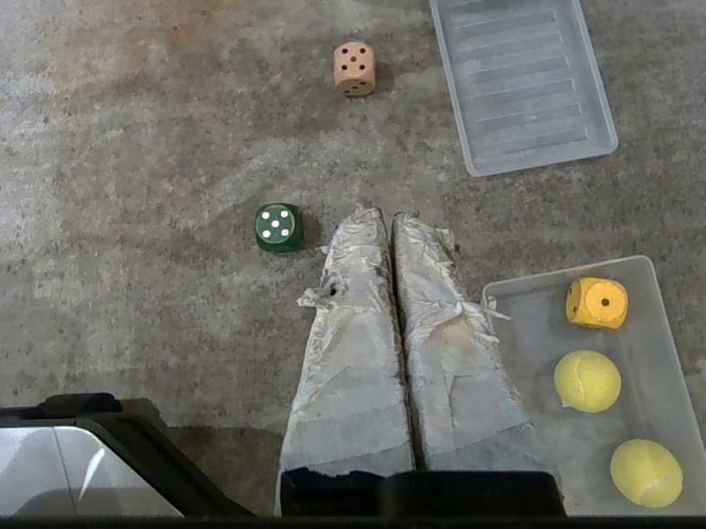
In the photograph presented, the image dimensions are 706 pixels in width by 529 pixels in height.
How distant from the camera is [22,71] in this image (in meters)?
0.698

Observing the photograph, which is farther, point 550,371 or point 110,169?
point 110,169

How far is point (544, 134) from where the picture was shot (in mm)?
641

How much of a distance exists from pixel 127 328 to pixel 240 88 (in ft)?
1.138

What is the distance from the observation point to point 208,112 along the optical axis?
2.207ft

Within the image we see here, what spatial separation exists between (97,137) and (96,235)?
13.8cm

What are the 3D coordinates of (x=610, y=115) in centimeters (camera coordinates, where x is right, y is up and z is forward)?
(31.7, 18.4, 63.0)

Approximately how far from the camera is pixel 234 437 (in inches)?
23.86

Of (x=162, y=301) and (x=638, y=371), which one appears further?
(x=162, y=301)

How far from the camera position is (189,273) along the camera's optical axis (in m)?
0.639

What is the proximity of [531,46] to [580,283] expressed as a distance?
1.051 ft

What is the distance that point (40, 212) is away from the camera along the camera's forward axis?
66.3 centimetres

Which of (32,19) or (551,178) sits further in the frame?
(32,19)

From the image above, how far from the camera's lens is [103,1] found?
709mm

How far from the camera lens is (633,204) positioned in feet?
2.051

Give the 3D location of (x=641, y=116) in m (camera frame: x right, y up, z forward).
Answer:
(0.362, 0.187, 0.643)

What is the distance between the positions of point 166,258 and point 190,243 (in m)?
0.036

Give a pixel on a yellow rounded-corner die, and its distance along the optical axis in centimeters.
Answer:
(596, 303), 55.4 centimeters

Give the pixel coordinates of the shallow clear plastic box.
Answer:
[660, 344]
